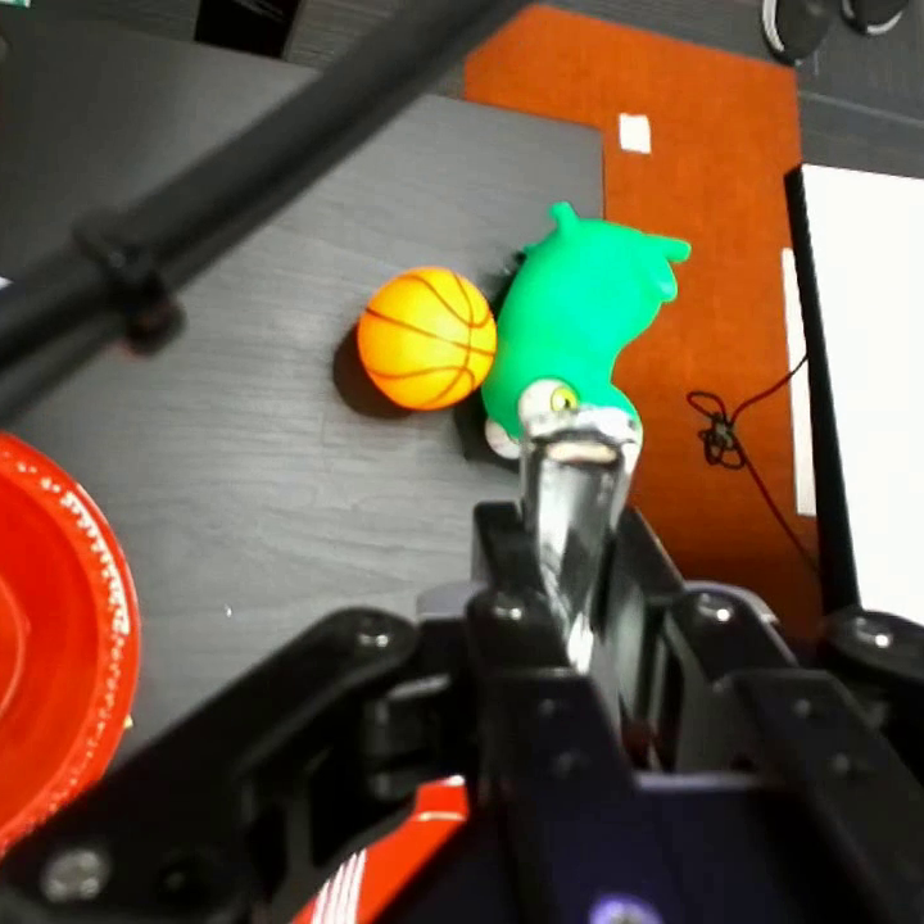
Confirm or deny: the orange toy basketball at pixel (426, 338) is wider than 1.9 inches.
Yes.
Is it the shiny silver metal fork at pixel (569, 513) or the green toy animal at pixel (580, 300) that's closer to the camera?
shiny silver metal fork
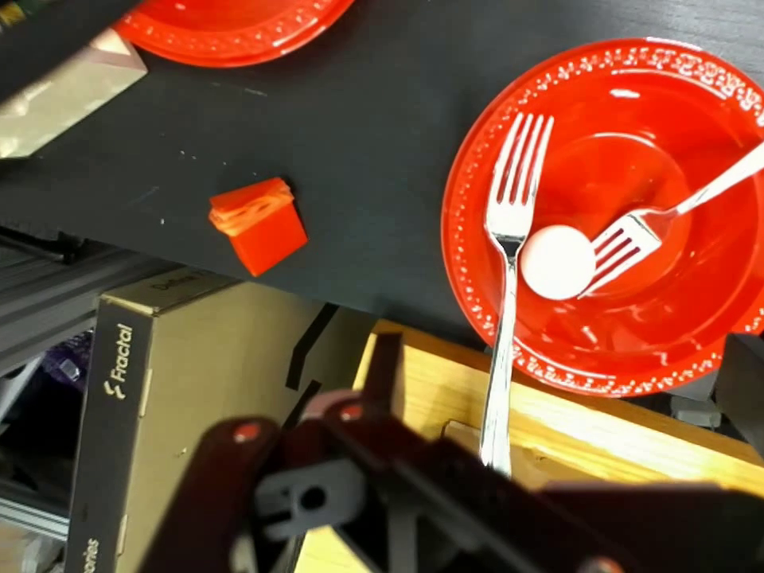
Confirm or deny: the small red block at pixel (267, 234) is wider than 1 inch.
Yes.
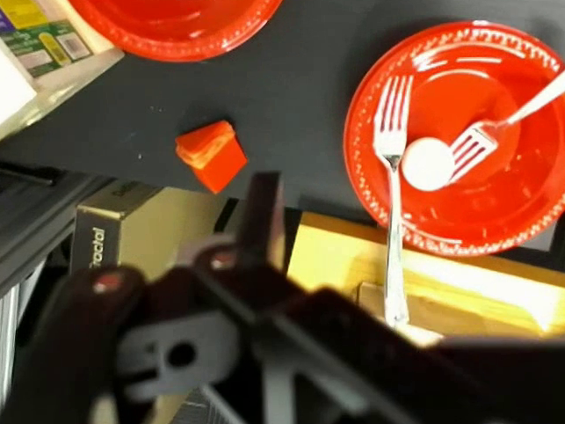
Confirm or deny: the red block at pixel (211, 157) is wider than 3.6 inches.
No.
